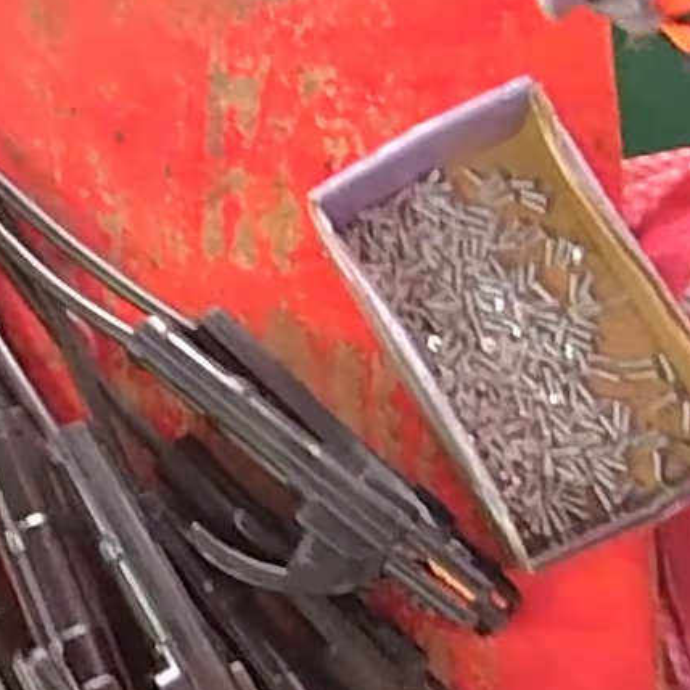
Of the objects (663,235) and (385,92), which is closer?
(385,92)

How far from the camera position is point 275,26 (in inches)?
21.32

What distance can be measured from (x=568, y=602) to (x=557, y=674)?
0.033 meters

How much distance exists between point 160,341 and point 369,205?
13.2 cm

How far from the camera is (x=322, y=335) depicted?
20.09 inches

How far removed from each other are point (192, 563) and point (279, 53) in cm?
27.1

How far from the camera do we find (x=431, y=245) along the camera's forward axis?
50.4 cm

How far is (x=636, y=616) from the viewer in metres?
0.487

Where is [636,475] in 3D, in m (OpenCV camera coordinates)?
(0.137, 0.062, 0.486)

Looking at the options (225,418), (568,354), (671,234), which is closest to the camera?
(225,418)

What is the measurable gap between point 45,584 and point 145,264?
177 mm

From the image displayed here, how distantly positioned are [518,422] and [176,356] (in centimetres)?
16.6

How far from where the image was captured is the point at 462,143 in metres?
0.513

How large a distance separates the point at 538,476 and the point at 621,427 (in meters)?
0.047

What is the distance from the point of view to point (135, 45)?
1.782 ft

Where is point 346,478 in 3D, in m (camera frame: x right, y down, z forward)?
(0.000, 0.058, 0.439)

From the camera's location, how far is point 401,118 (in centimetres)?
52.2

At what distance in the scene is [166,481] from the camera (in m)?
0.474

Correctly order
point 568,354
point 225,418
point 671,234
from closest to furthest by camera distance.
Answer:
point 225,418 < point 568,354 < point 671,234

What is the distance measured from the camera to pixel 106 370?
0.503 m

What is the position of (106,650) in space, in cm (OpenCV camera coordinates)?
(-10.3, 13.2, 42.8)

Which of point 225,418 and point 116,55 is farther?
point 116,55

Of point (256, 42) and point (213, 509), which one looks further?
point (256, 42)
